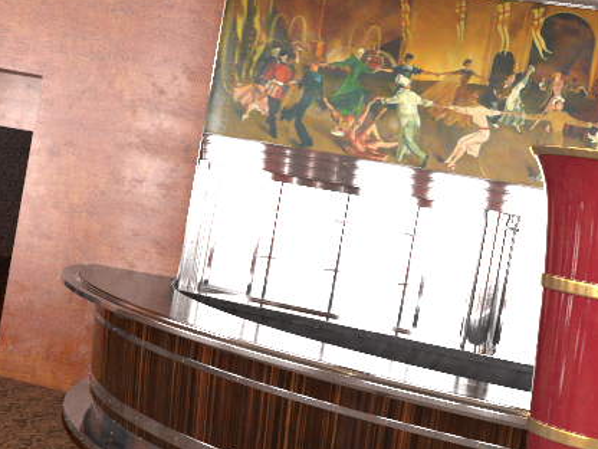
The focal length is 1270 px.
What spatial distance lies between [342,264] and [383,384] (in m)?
3.69

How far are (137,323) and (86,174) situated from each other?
2526 millimetres

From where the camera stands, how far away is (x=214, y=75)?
10.1 meters

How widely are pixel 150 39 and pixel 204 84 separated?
554 mm

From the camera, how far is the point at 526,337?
943 centimetres

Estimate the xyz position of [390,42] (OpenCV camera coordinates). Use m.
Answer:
(0.69, -1.38, 9.66)

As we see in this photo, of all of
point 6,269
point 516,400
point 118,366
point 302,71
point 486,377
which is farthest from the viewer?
point 6,269

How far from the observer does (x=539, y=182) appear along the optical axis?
924 centimetres

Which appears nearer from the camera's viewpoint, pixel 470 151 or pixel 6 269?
pixel 470 151

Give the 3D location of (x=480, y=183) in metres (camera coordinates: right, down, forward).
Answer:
(1.34, -0.30, 9.34)

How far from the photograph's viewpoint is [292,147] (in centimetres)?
985

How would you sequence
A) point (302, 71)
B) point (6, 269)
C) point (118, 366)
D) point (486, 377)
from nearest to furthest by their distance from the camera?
point (118, 366) < point (486, 377) < point (302, 71) < point (6, 269)

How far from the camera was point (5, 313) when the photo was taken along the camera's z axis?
10385 millimetres

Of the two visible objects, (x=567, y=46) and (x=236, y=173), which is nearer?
(x=567, y=46)

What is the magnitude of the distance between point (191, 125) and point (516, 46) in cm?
261

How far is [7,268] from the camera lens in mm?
19704

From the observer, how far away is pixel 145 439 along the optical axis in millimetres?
7804

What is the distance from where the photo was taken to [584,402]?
191 centimetres

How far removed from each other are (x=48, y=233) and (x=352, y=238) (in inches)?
96.9

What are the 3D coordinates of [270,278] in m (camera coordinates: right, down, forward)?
(-0.22, 0.43, 10.14)

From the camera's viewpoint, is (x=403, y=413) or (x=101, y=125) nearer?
(x=403, y=413)

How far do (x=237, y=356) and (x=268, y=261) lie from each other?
3.05 meters

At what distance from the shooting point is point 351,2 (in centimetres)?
977
